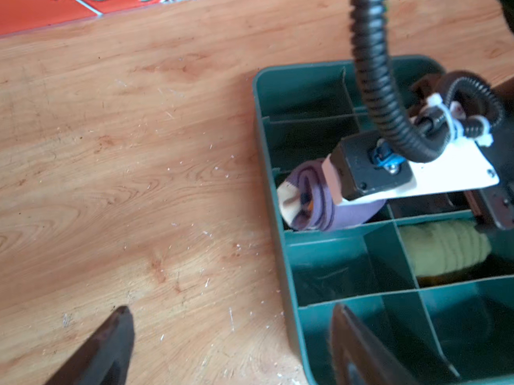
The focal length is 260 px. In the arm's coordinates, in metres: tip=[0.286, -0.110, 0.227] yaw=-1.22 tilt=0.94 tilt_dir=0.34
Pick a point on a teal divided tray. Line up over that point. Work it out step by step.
Teal divided tray: at (499, 329)
Where the gripper would land: (224, 315)
Gap right in the image: about 0.287 m
Gap up in the image: about -0.016 m
Image right, in the arm's axes = (cos(yaw), sin(yaw)) = (cos(-1.22), sin(-1.22)) = (0.344, -0.939)
Image up, in the arm's axes = (-sin(yaw), cos(yaw)) = (0.939, 0.344)
Move = gap right * image right + gap up * image up = 0.287 * (0.344, -0.939) + (-0.016) * (0.939, 0.344) = (0.084, -0.275) m
New position = tip + move = (0.286, -0.110) + (0.084, -0.275) = (0.370, -0.385) m
Length of the move = sqrt(0.084^2 + (-0.275)^2) = 0.288 m
Lined up already (within 0.02 m)? 0.288 >= 0.02, so no
